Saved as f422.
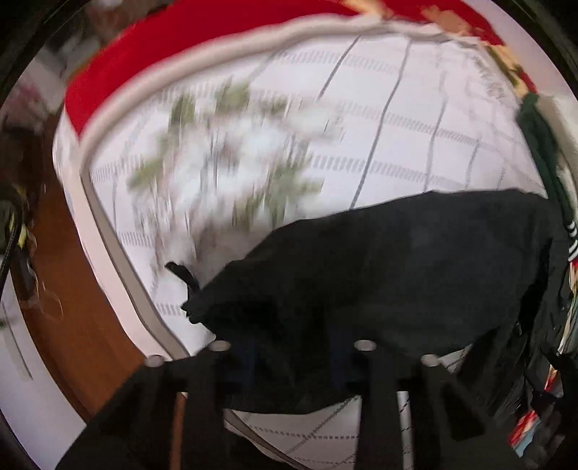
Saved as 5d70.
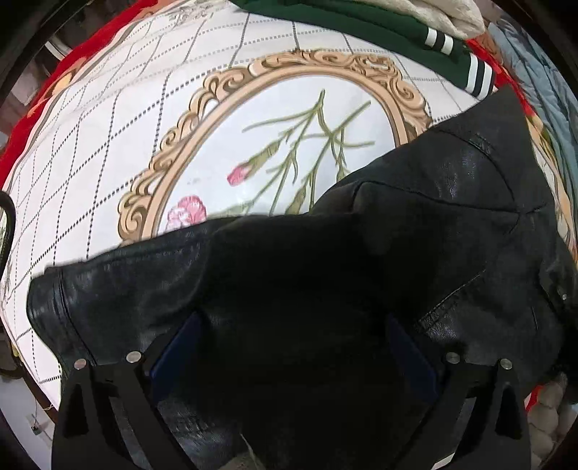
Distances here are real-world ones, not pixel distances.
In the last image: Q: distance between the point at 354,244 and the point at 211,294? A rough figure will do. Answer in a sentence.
The segment joining the point at 354,244 and the point at 211,294 has a length of 7cm.

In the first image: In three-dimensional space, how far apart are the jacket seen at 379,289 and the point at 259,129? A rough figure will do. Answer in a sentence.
As the crow flies, the jacket seen at 379,289 to the point at 259,129 is 11cm.

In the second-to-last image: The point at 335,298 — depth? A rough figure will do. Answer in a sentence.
The point at 335,298 has a depth from the camera of 11cm.

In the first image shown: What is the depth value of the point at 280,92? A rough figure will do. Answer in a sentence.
The distance between the lens and the point at 280,92 is 12cm.

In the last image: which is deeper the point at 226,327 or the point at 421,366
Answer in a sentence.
Of the point at 226,327 and the point at 421,366, the one farther from the camera is the point at 226,327.

